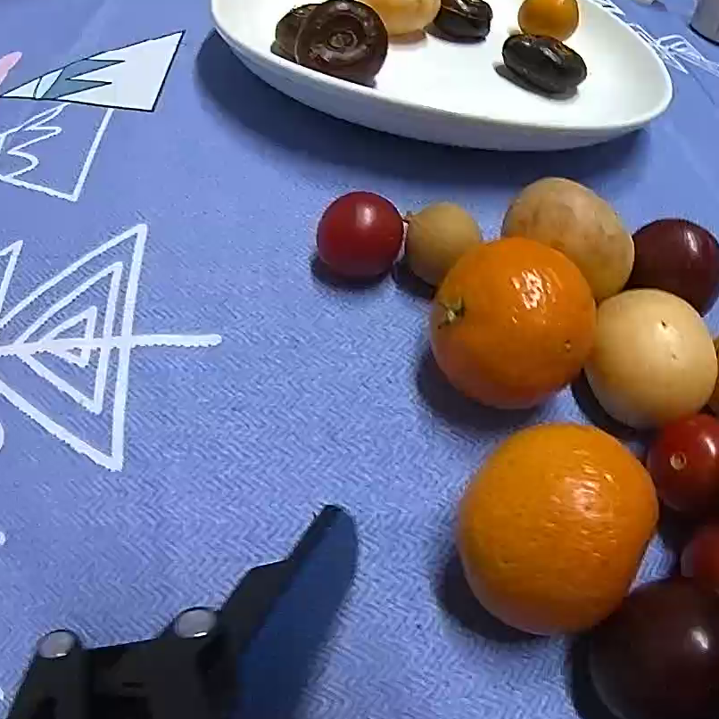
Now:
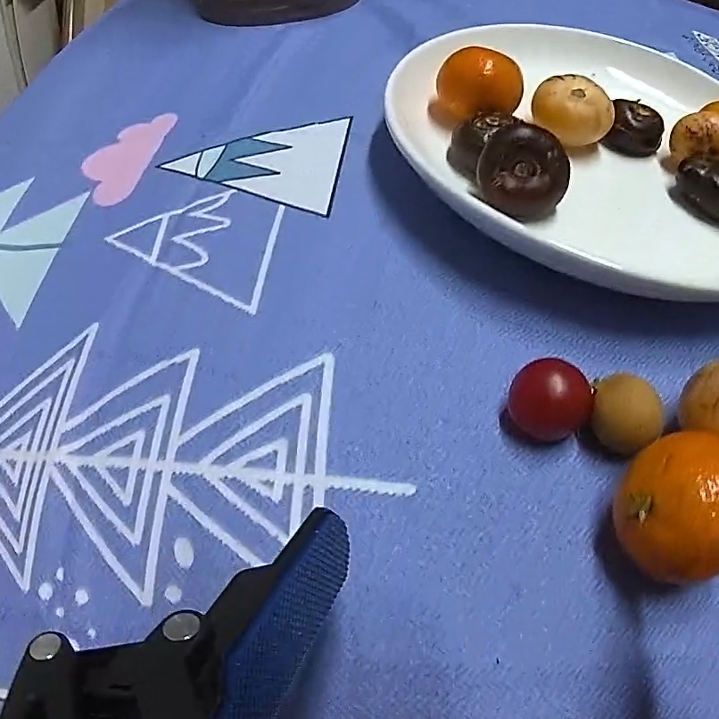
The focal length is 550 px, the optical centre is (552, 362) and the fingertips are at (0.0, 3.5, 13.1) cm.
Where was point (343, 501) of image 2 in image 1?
[147, 358]
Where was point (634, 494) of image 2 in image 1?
[444, 300]
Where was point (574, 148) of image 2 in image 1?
[399, 34]
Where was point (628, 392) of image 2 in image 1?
[444, 221]
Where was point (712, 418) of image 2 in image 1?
[532, 231]
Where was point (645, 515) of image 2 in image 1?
[455, 317]
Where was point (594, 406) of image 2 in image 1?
[407, 237]
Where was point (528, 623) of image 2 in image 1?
[347, 472]
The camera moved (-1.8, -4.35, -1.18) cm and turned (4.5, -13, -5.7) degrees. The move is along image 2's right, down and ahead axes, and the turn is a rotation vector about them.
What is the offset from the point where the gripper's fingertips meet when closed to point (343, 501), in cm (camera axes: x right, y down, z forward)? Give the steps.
In image 1: (147, 358)
Lens distortion: too large to triangulate
Depth ≈ 15.8 cm
Right of the camera ≈ -6.5 cm
Down from the camera ≈ 4.3 cm
Offset = (right, down, depth) − fingertips = (-6.5, 4.3, 15.8) − (0.0, 3.5, 13.1) = (-6.5, 0.8, 2.7) cm
Between the fingers? no
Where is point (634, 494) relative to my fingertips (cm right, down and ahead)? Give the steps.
In image 1: (444, 300)
Lens distortion: small
Without the rotation = (444, 300) rotated by (-4.5, 13, 5.7) degrees = (575, 340)
Disparity in y = 340 − 494 = -154 px
Pixels from centre = 340 − 362 = -22 px
Depth = (focal length × move down − pixels from centre × move ahead) / disparity = (550 × (-4.35) − (-22) × (-1.18)) / (-154) = (-2392.5 − 25.96) / (-154) = -2418.46 / (-154) = 15.7 cm
Right of the camera = (x − centre x) × depth / focal length = (634 − 552) × 15.7 / 550 = 2.3 cm
Down from the camera = (y − centre y) × depth / focal length = (494 − 362) × 15.7 / 550 = 3.8 cm
Offset = (right, down, depth) − fingertips = (2.3, 3.8, 15.7) − (0.0, 3.5, 13.1) = (2.3, 0.3, 2.6) cm
Between the fingers? no
